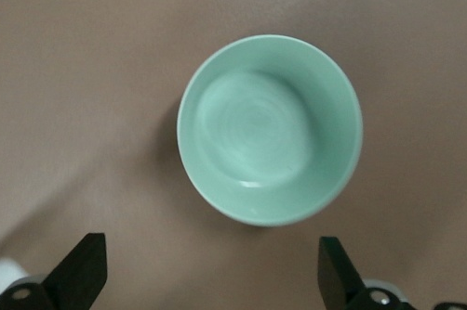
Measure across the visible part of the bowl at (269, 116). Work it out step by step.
True span ≈ 12.3 cm
Opposite edges: (269, 35), (269, 226)
Span in pixels = 226 - 35 = 191 px
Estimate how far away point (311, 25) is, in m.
0.278
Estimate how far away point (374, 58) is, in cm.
28.6
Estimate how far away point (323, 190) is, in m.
0.245
